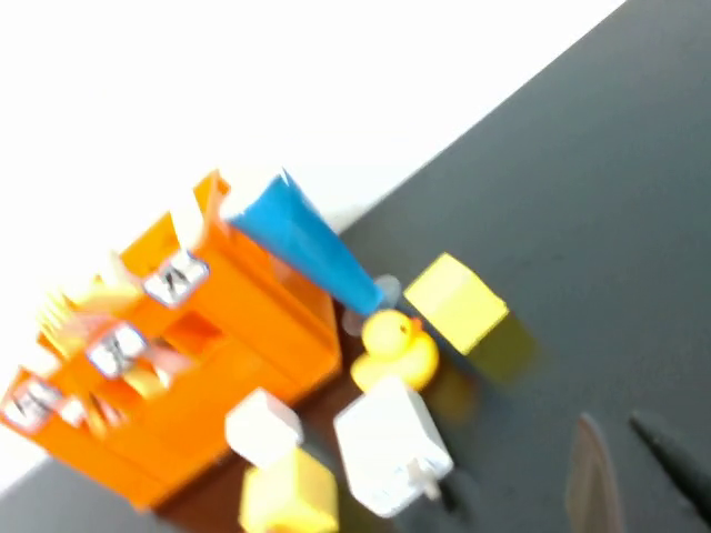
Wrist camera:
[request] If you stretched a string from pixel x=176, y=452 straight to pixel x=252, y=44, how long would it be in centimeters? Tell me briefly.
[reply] About 32.3 centimetres.
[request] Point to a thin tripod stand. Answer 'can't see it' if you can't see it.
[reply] can't see it
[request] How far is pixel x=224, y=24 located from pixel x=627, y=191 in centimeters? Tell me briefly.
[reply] About 33.5 centimetres, straight-line.
